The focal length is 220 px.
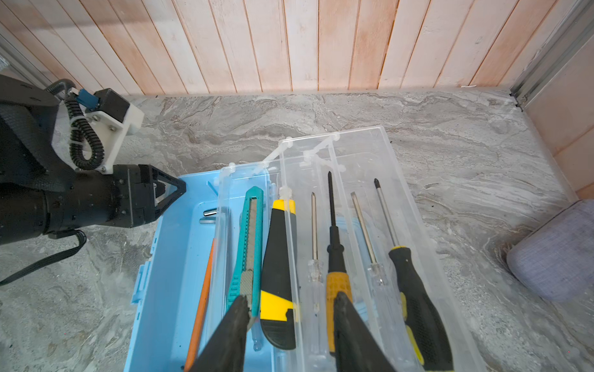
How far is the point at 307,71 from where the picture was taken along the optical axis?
497 millimetres

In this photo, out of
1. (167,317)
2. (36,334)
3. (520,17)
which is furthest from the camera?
(520,17)

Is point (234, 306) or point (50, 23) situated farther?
point (50, 23)

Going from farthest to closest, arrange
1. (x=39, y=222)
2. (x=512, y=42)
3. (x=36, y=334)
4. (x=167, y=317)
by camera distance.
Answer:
(x=512, y=42) → (x=36, y=334) → (x=167, y=317) → (x=39, y=222)

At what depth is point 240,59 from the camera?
0.489 metres

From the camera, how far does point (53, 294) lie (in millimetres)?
320

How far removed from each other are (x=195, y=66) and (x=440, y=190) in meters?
0.572

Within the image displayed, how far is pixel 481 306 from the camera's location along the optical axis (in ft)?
0.908

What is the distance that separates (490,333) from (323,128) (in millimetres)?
365

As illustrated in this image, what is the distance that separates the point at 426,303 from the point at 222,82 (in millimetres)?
573

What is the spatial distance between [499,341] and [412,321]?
18.1cm

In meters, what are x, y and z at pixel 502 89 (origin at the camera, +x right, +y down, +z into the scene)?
(0.411, -0.181, 0.454)

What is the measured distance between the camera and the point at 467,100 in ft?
1.453

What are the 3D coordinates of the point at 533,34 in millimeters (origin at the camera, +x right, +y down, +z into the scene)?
(422, -253, 406)

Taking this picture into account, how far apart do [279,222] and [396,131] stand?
0.989ft

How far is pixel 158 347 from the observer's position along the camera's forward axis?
25.2 cm

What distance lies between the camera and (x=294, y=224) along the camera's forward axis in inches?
8.78

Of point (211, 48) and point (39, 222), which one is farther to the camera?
point (211, 48)

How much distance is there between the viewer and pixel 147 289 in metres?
0.246

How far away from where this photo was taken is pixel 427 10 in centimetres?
39.0

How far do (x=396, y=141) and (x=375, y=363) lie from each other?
40.2 centimetres

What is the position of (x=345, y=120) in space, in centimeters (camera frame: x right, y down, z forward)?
(9.8, -12.6, 44.5)

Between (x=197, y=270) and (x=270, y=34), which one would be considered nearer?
(x=197, y=270)
